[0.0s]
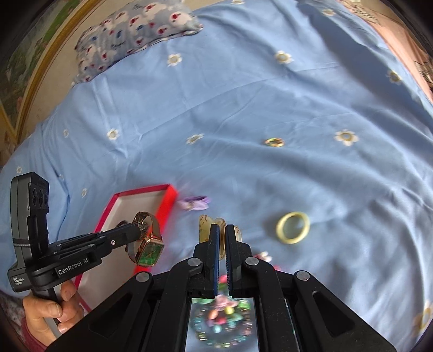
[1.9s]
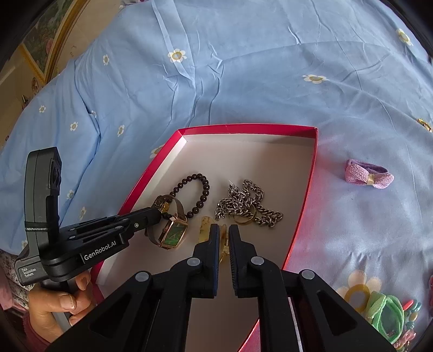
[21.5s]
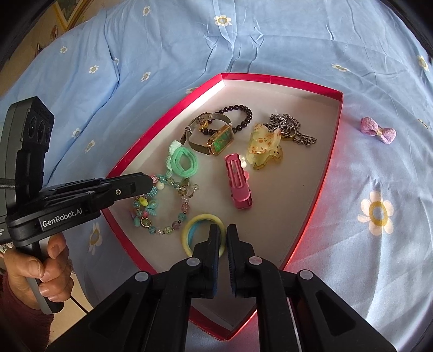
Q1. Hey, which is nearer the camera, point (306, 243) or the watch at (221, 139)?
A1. Point (306, 243)

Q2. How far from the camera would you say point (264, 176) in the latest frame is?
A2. Approx. 15.0 cm

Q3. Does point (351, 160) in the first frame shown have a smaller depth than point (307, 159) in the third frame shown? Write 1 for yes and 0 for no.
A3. 0

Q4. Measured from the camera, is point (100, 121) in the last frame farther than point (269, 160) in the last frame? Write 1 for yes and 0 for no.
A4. 1

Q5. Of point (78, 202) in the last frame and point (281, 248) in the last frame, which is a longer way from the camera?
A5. Point (281, 248) in the last frame

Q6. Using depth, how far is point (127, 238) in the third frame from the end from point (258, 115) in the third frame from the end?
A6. Approx. 34.7 cm

